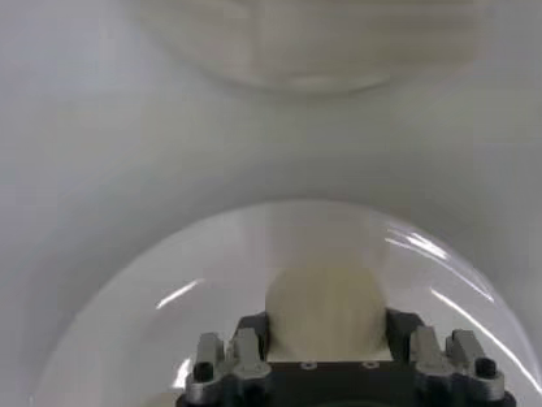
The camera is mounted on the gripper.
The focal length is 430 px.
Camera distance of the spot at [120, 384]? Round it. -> Roughly 25 centimetres.
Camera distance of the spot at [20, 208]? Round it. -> Roughly 27 centimetres.
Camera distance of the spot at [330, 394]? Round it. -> Roughly 14 centimetres.
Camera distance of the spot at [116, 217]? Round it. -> Roughly 27 centimetres.
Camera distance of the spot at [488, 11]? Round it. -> Roughly 29 centimetres.
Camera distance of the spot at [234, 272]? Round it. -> Roughly 26 centimetres.
